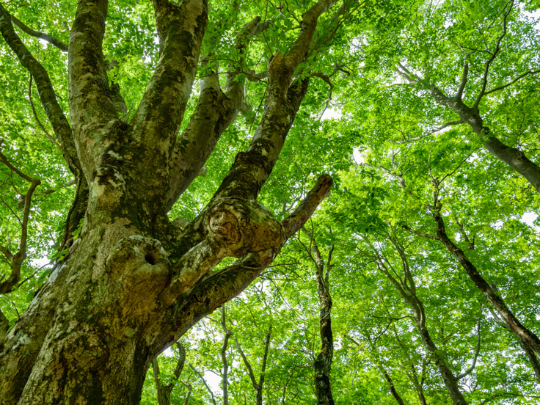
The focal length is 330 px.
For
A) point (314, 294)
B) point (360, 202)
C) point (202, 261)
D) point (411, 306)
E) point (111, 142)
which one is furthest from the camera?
point (314, 294)

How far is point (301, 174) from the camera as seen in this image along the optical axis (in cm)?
885

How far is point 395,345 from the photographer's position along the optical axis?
39.5ft

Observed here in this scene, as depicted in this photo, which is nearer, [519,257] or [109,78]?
[109,78]

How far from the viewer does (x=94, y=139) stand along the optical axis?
241cm

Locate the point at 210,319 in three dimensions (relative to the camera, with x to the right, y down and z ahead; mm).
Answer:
(-1813, 3470, 9658)

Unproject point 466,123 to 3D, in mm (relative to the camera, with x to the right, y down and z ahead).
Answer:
(6697, -2742, 11983)

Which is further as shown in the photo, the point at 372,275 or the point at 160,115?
the point at 372,275

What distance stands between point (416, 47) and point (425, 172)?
5.58m

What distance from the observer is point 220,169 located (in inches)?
400

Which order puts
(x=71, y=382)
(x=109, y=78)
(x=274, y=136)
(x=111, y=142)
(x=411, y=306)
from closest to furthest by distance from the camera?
(x=71, y=382)
(x=111, y=142)
(x=274, y=136)
(x=109, y=78)
(x=411, y=306)

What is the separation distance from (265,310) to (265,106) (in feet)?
22.7

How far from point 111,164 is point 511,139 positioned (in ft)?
40.4

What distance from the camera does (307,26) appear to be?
4218 mm

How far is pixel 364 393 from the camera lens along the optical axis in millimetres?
11137

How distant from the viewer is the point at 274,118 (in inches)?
130

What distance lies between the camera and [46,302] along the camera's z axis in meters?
1.99

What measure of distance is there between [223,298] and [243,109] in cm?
407

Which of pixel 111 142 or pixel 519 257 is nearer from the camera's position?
pixel 111 142

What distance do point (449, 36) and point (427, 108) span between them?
2.62 m

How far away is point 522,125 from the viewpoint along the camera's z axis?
10.8 m

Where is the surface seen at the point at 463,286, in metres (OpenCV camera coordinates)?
(6.81, 2.98, 12.53)

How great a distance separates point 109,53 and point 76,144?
5.80 meters
